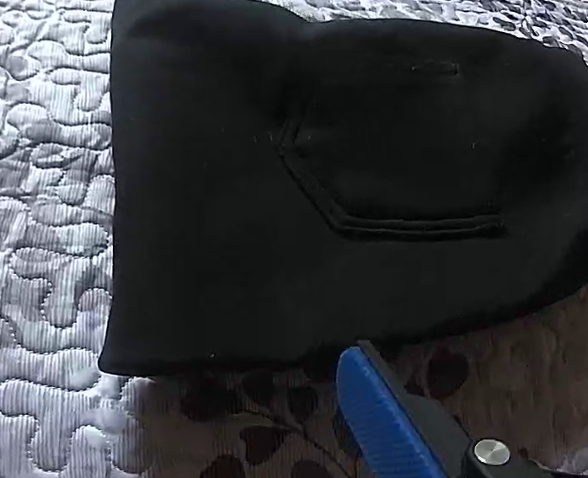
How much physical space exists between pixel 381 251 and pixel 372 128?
6.6cm

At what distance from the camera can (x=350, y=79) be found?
259 millimetres

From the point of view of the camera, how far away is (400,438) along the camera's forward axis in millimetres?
96

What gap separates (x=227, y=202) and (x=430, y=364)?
0.443 ft

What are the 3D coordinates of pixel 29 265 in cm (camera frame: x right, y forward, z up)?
(-12.4, 22.3, -1.4)

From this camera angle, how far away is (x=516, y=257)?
0.238 m

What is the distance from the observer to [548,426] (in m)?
0.263

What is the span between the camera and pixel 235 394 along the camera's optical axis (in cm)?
22.4

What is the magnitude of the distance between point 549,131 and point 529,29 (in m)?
0.262

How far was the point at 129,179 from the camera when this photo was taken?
206 millimetres

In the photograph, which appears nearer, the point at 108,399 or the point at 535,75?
the point at 108,399

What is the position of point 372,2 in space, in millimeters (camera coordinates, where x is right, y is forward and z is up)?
(77, 410, 197)

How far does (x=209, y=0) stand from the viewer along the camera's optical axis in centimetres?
25.8

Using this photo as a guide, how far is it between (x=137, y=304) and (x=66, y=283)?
2.44 inches

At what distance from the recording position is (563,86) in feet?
0.890

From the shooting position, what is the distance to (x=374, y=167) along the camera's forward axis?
25.0 cm

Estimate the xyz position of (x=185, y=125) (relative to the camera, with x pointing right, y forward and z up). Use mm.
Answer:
(-48, 226, 51)

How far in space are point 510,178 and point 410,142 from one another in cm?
6.0

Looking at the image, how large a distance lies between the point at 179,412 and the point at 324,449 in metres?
0.068

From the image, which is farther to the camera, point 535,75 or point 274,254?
point 535,75

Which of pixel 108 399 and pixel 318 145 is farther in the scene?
pixel 318 145
